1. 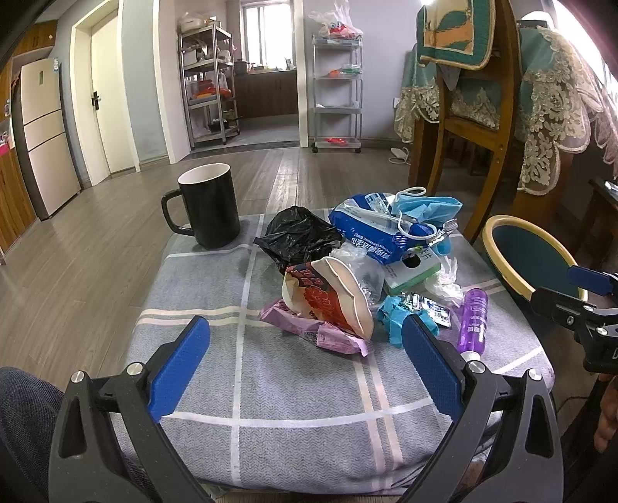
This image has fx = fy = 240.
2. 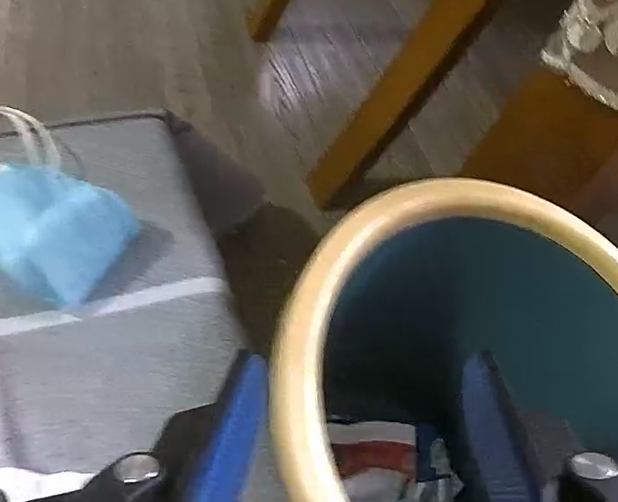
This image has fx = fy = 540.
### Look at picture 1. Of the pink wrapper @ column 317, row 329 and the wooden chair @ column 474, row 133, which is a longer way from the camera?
the wooden chair

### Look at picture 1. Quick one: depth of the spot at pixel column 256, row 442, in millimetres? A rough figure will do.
148 mm

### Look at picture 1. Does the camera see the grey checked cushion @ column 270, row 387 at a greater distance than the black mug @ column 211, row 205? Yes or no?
no

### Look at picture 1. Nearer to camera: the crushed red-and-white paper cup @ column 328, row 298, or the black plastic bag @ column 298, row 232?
the crushed red-and-white paper cup

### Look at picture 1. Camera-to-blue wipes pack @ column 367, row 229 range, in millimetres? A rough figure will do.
269 mm

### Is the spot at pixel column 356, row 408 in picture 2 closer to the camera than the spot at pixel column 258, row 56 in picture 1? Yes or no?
yes

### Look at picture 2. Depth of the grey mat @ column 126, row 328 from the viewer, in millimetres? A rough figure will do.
228 mm

